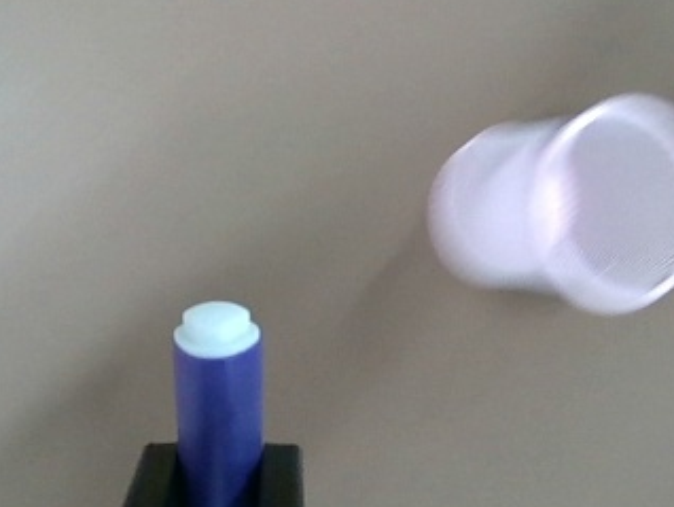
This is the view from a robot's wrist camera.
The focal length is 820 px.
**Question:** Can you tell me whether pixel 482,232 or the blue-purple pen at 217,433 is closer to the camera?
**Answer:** the blue-purple pen at 217,433

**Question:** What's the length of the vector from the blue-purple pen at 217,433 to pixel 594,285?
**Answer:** 25.4 cm

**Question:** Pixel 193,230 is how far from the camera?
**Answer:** 39.0 cm

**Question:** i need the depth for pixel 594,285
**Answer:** 36.5 cm

